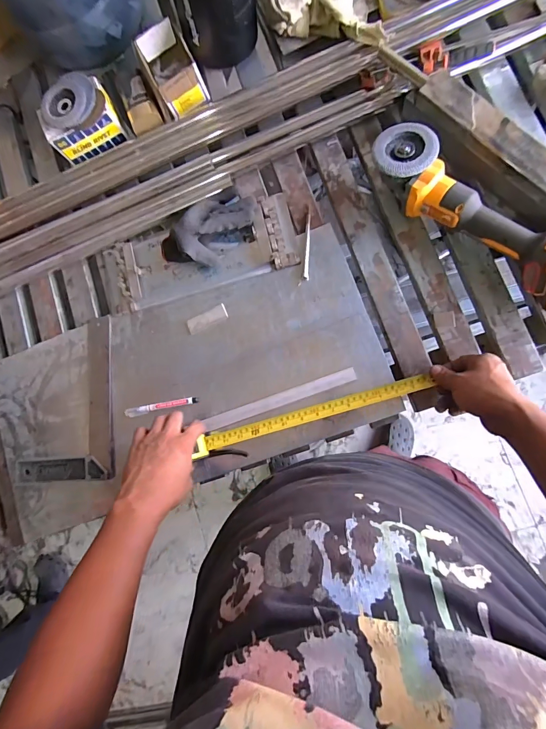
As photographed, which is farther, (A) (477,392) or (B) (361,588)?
(A) (477,392)

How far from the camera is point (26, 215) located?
72.6cm

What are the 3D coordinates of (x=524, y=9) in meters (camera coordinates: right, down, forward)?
(0.419, -0.590, 0.606)

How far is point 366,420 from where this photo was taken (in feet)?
1.974

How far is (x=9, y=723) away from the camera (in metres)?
0.317

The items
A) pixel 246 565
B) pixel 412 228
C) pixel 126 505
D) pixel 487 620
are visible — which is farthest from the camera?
pixel 412 228

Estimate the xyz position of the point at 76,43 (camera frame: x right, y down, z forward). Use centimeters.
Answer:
(-36.5, -59.5, 67.6)

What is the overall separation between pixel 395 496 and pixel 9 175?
92.8 centimetres

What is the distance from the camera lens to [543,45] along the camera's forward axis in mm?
597

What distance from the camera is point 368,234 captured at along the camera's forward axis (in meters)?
0.624

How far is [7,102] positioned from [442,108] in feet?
2.760

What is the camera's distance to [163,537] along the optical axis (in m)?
1.504

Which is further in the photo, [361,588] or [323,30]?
[323,30]

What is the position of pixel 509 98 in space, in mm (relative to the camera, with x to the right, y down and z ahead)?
(395, -443, 607)

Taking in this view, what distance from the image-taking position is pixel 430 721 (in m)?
0.205

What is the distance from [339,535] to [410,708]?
11.6 cm

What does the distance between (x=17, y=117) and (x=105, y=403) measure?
637 millimetres

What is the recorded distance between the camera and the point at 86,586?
39.8 cm

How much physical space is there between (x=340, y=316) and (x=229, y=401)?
24.6 cm

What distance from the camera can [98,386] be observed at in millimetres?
669

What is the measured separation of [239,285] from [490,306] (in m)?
0.415

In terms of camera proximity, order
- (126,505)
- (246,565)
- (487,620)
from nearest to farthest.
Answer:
(487,620) → (246,565) → (126,505)

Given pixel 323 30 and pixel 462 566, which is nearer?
pixel 462 566
